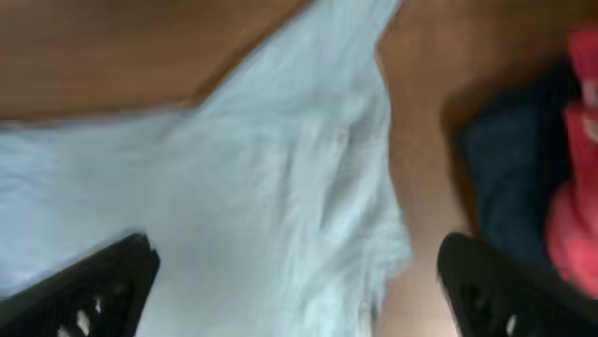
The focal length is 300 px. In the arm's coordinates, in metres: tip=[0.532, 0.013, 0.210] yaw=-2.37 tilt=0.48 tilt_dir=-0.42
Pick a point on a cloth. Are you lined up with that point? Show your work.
Cloth: pixel (248, 177)
Going straight down, the gripper lands at: (337, 204)
Error right in the image ≈ -0.097 m
Error up in the image ≈ 0.027 m
Image right, in the arm's axes = (cos(yaw), sin(yaw)) = (cos(-2.37), sin(-2.37)) = (-0.717, -0.697)
Image up, in the arm's axes = (-sin(yaw), cos(yaw)) = (0.697, -0.717)
Move = error right × image right + error up × image up = -0.097 × (-0.717, -0.697) + 0.027 × (0.697, -0.717) = (0.088, 0.048) m
New position = tip + move = (0.532, 0.013) + (0.088, 0.048) = (0.620, 0.061) m
Distance to move = √(0.088² + 0.048²) = 0.100 m
Lined up (within 0.02 m)? 0.100 ≥ 0.02, so no
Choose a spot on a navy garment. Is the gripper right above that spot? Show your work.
Navy garment: pixel (511, 144)
Going straight down, the gripper lands at: (337, 204)
Error right in the image ≈ 0.142 m
Error up in the image ≈ 0.056 m
Image right, in the arm's axes = (cos(yaw), sin(yaw)) = (cos(-2.37), sin(-2.37)) = (-0.717, -0.697)
Image up, in the arm's axes = (-sin(yaw), cos(yaw)) = (0.697, -0.717)
Move = error right × image right + error up × image up = 0.142 × (-0.717, -0.697) + 0.056 × (0.697, -0.717) = (-0.063, -0.139) m
New position = tip + move = (0.532, 0.013) + (-0.063, -0.139) = (0.469, -0.126) m
Distance to move = √((-0.063)² + (-0.139)²) = 0.153 m
Lined up (within 0.02 m)? 0.153 ≥ 0.02, so no
